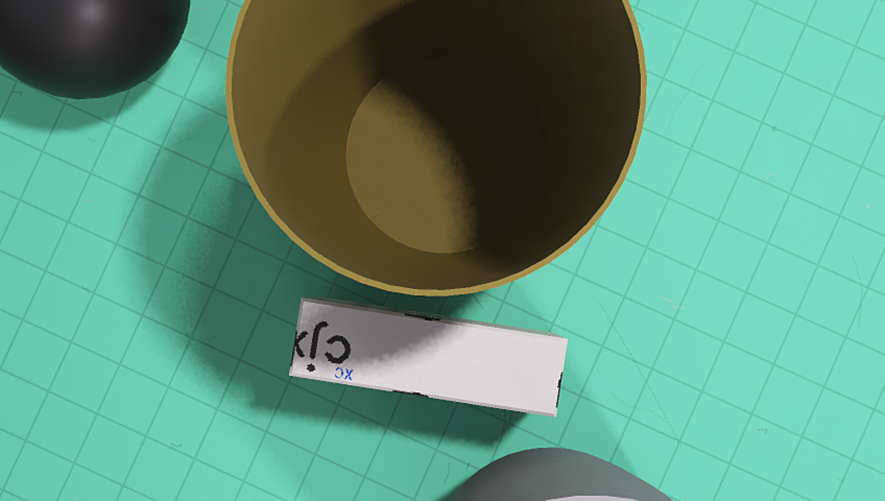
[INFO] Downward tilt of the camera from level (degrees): 88 degrees
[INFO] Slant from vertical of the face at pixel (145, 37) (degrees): 26 degrees
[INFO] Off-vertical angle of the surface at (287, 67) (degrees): 4 degrees
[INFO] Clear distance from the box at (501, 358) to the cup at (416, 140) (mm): 8mm
